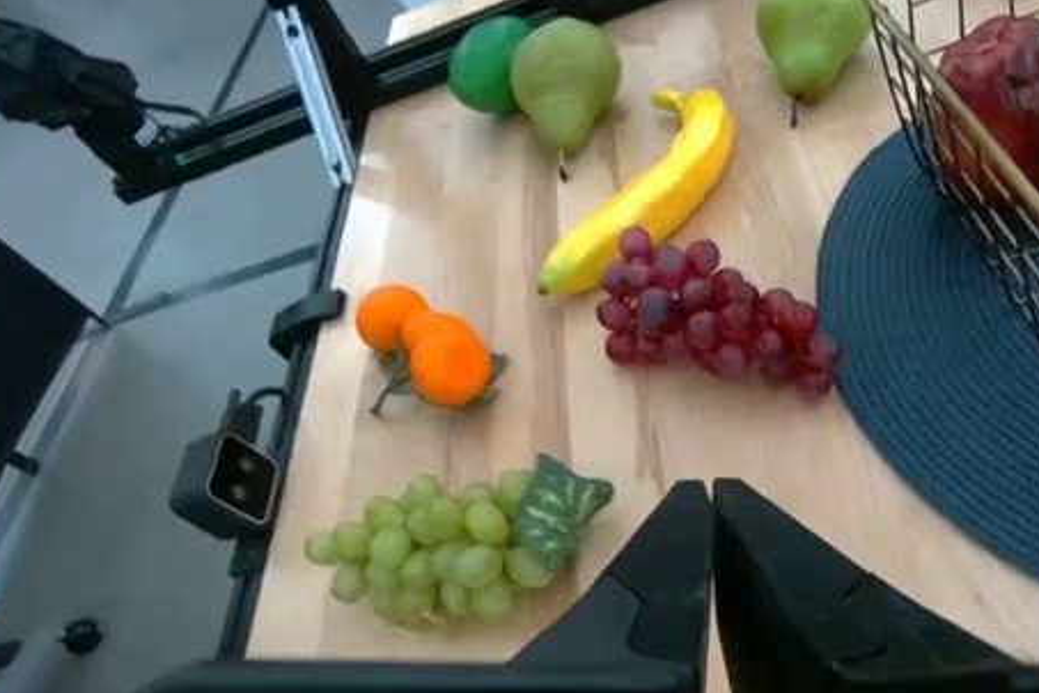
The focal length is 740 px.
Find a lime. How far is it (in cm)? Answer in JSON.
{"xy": [480, 86], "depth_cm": 56.9}
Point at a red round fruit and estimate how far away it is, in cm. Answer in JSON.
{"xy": [1026, 76], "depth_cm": 32.6}
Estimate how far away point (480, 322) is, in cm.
47.2
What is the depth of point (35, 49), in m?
0.630
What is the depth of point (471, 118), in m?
0.630
